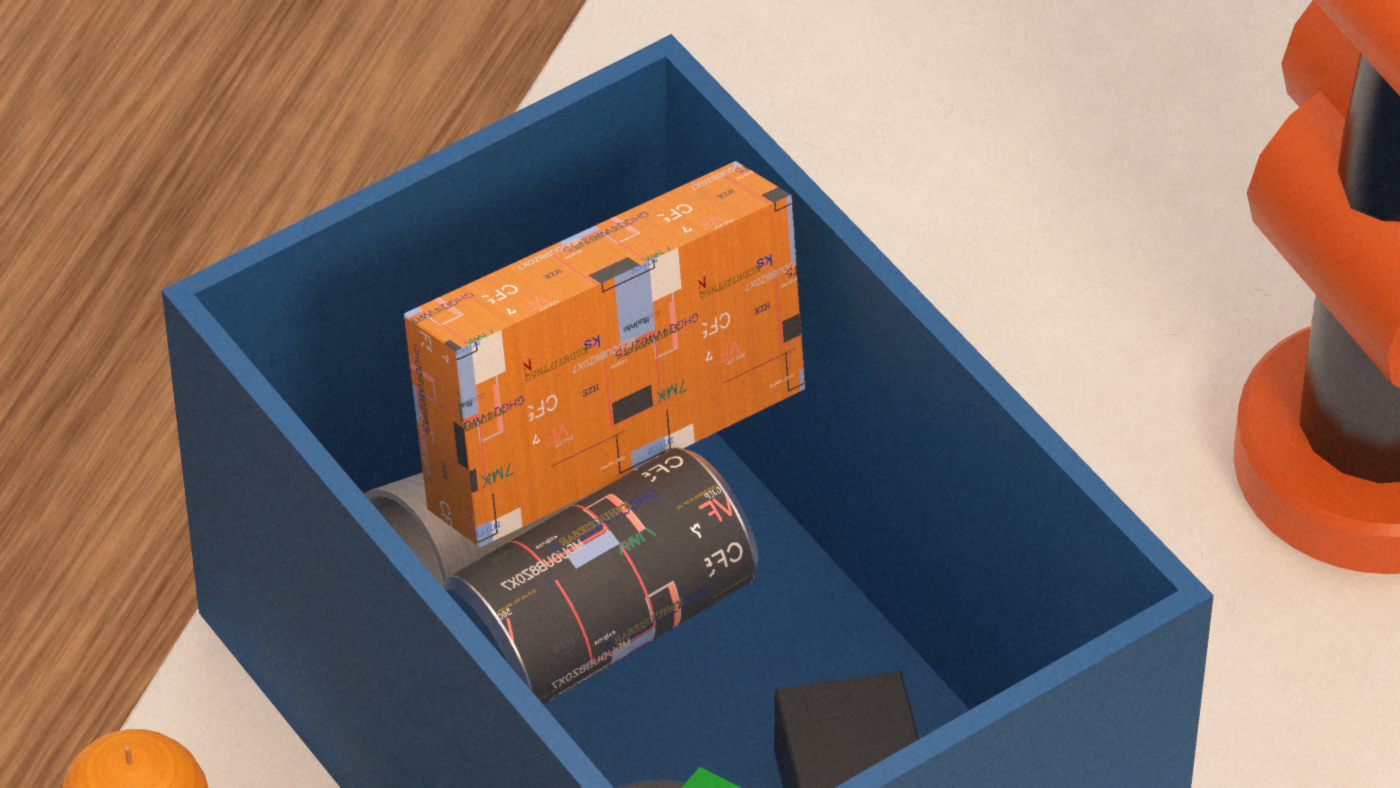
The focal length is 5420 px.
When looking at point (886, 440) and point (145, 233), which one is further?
point (145, 233)

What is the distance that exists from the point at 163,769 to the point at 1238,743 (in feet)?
1.552

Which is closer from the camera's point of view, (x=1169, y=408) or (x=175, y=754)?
(x=175, y=754)

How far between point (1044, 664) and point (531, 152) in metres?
0.313

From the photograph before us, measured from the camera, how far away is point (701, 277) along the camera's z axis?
2266mm

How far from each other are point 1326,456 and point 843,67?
35.3 cm

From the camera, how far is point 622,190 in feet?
7.884

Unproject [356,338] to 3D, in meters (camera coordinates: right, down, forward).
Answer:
(-0.149, -0.024, 2.356)

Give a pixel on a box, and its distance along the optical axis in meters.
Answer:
(606, 352), 2.249 meters

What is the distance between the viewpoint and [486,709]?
2159 mm

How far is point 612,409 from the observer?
2.265 m

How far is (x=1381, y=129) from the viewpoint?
228.8 cm

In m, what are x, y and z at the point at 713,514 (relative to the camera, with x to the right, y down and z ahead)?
(0.006, 0.050, 2.262)

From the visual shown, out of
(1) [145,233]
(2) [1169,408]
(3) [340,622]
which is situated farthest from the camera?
(1) [145,233]

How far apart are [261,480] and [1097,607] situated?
35.3 cm

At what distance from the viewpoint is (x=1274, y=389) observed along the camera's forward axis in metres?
2.477

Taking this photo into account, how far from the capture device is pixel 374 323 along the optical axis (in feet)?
7.734

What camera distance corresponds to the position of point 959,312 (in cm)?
255.3
